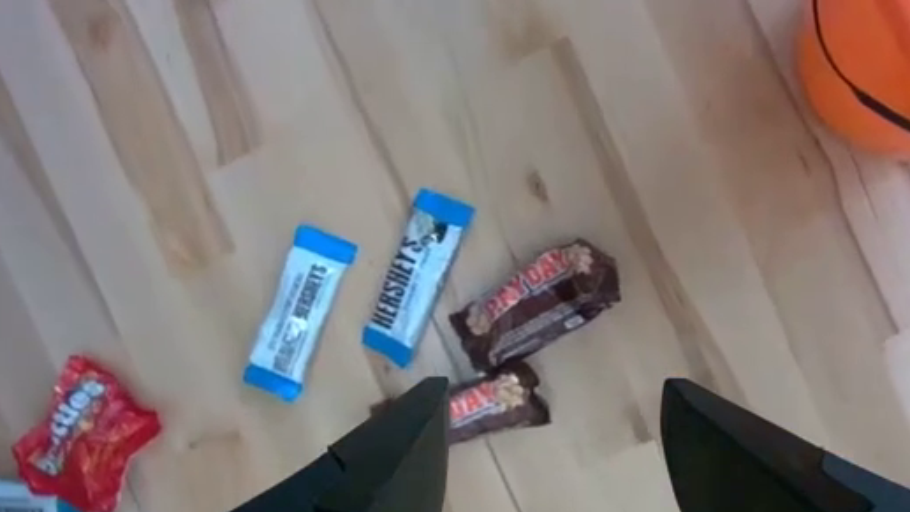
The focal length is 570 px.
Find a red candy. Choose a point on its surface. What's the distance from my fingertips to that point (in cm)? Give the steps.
Where the fingertips would meet: at (571, 410), depth ~ 10.9 cm
Red candy: at (99, 428), depth ~ 31.8 cm
Ahead = object depth - fingertip depth = 31.8 - 10.9 = 20.9 cm
Right of the fingertips ~ -24.5 cm
Down from the fingertips ~ 4.7 cm
Straight-line distance = sqrt(ahead**2 + right**2 + down**2) = sqrt(20.9**2 + (-24.5)**2 + 4.7**2) = 32.5 cm
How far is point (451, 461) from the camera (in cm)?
32.6
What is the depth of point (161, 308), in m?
0.330
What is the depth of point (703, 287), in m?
0.312
